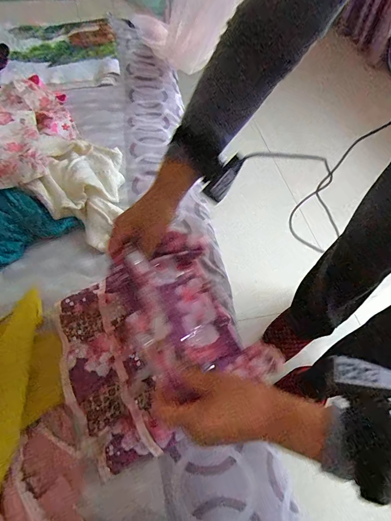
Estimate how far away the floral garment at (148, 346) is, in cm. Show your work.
Opposite edges: (98, 463), (273, 351)
Real size ~ 27.2 cm
Size in the image = sqrt((273 - 98)**2 + (463 - 351)**2) = 208 px
Focal length ~ 320 px
Depth = focal length * real size / size in the image = 320 * 27.2 / 208 = 41.8 cm
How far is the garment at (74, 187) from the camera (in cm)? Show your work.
Opposite edges: (119, 150), (87, 243)
Real size ~ 18.6 cm
Size in the image = sqrt((119 - 87)**2 + (243 - 150)**2) = 98 px
Depth = focal length * real size / size in the image = 320 * 18.6 / 98 = 60.7 cm
